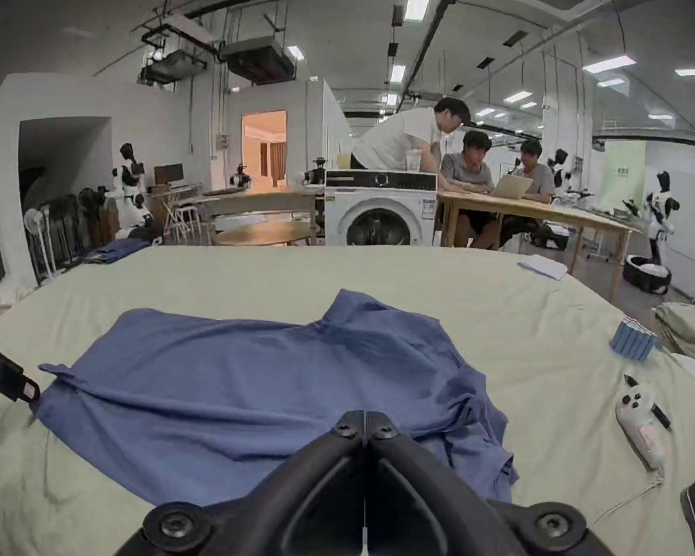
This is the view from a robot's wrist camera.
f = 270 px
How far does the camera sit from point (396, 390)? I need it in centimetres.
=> 30 cm
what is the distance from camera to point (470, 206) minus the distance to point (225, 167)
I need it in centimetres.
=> -432 cm
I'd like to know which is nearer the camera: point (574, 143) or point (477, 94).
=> Point (574, 143)
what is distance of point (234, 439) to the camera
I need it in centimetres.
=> 23 cm
